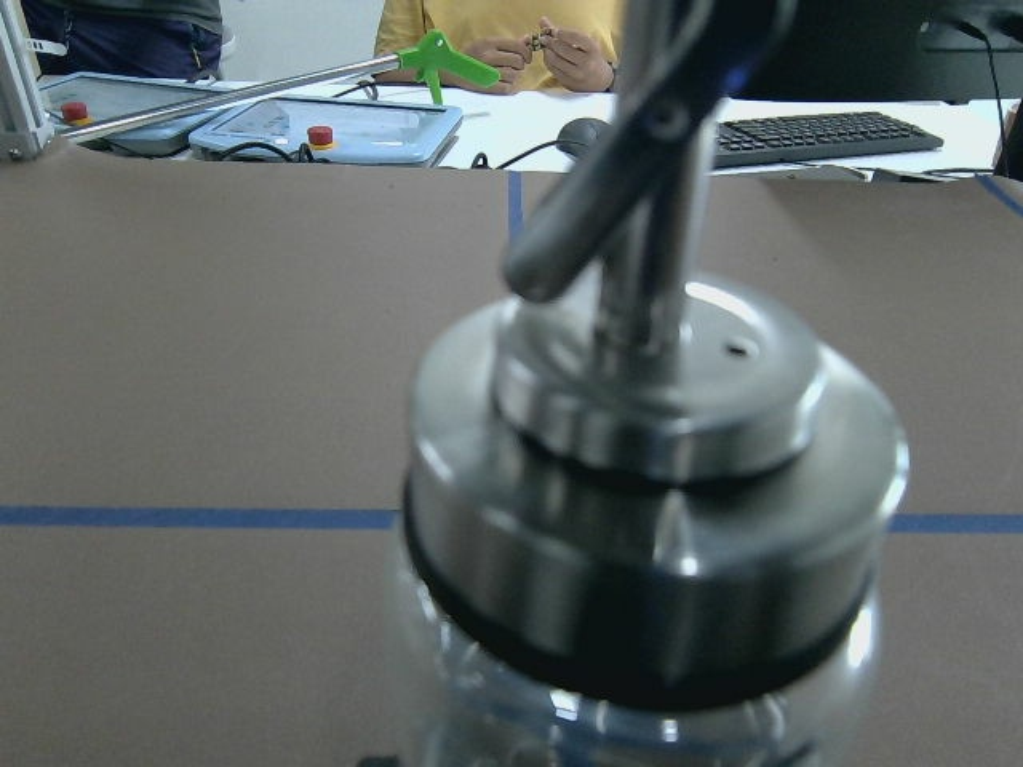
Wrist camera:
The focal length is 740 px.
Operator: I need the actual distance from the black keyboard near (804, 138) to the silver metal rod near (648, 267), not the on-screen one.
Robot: 40.1 inches
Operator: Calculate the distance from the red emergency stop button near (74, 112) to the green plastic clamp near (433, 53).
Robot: 18.2 inches
